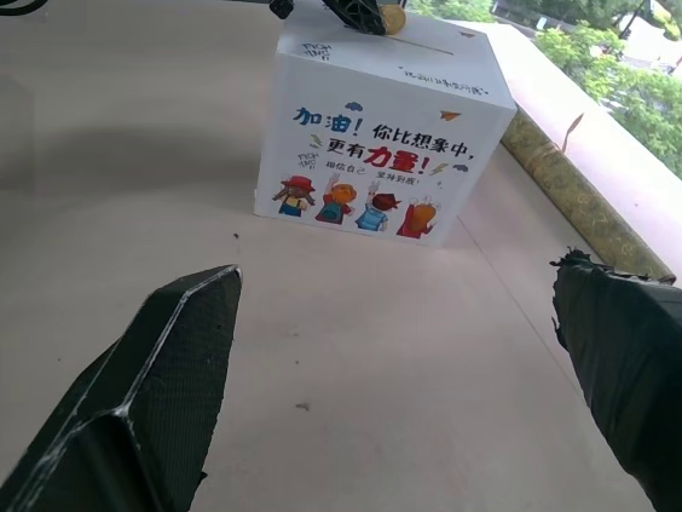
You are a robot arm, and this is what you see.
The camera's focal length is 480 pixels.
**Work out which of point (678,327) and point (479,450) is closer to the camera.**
point (678,327)

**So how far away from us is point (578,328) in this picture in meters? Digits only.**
0.092

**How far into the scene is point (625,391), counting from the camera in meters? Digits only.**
0.076

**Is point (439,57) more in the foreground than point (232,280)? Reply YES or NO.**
NO.

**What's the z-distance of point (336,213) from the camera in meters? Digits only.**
0.407

